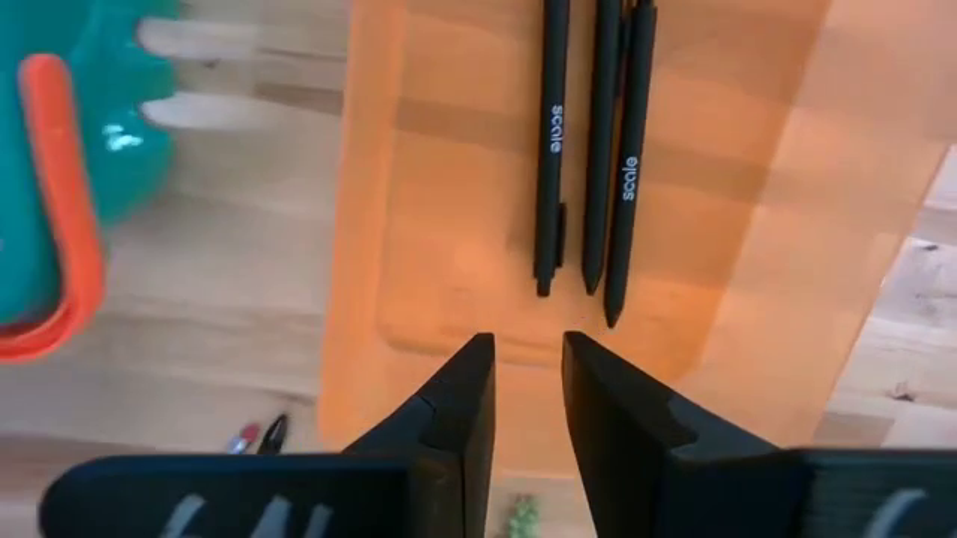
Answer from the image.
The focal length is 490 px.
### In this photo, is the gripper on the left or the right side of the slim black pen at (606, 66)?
Left.

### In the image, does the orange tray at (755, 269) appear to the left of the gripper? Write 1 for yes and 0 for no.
0

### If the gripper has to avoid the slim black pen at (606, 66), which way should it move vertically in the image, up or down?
Down.

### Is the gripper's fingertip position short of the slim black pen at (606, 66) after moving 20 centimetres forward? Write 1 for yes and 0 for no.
0

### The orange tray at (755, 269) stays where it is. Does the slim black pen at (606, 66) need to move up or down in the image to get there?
Down.

